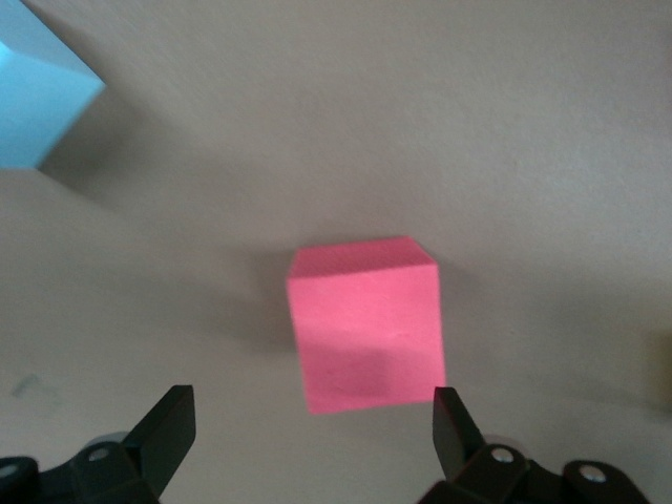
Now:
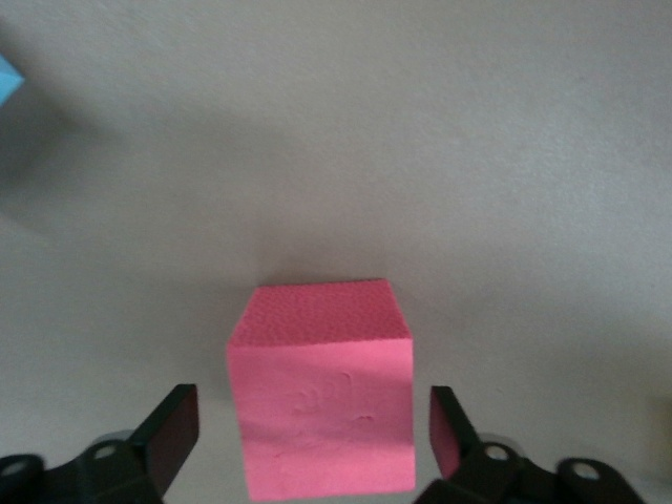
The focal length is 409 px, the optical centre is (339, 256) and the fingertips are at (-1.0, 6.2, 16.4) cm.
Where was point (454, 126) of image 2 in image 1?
[458, 102]
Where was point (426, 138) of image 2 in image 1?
[436, 113]
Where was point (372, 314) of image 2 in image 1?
[400, 254]
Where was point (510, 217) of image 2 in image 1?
[511, 177]
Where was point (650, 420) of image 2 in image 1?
[647, 353]
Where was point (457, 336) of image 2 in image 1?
[472, 284]
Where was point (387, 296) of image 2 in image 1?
[412, 245]
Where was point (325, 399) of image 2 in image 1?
[368, 320]
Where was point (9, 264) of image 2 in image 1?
[90, 239]
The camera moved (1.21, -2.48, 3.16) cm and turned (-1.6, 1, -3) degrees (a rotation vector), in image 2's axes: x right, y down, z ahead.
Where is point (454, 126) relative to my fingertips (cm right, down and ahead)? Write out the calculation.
Same point in image 1: (458, 102)
Lens distortion: small
Corrected for the turn = (458, 102) rotated by (1.6, -1, 3) degrees = (460, 96)
Shift in y = 96 - 126 = -30 px
Pixels from centre = 96 - 256 = -160 px
Depth = (focal length * move down - pixels from centre * move ahead) / shift = (409 * (-2.48) - (-160) * 3.16) / (-30) = (-1014.32 - (-505.6)) / (-30) = -508.72 / (-30) = 17.0 cm
Right of the camera = (x - centre x) * depth / focal length = (454 - 339) * 17.0 / 409 = 4.8 cm
Down from the camera = (y - centre y) * depth / focal length = (126 - 256) * 17.0 / 409 = -5.4 cm
Offset = (right, down, depth) - fingertips = (4.8, -5.4, 17.0) - (-1.0, 6.2, 16.4) = (5.8, -11.6, 0.6) cm
If I closed now, would that point be between the fingertips? no
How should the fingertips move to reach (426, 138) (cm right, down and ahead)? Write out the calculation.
Same point in image 1: (436, 113)
Lens distortion: small
Corrected for the turn = (436, 113) rotated by (1.6, -1, 3) degrees = (437, 106)
Shift in y = 106 - 138 = -32 px
Pixels from centre = 106 - 256 = -150 px
Depth = (focal length * move down - pixels from centre * move ahead) / shift = (409 * (-2.48) - (-150) * 3.16) / (-32) = (-1014.32 - (-474)) / (-32) = -540.32 / (-32) = 16.9 cm
Right of the camera = (x - centre x) * depth / focal length = (426 - 339) * 16.9 / 409 = 3.6 cm
Down from the camera = (y - centre y) * depth / focal length = (138 - 256) * 16.9 / 409 = -4.9 cm
Offset = (right, down, depth) - fingertips = (3.6, -4.9, 16.9) - (-1.0, 6.2, 16.4) = (4.6, -11.1, 0.5) cm
If I closed now, would that point be between the fingertips? no
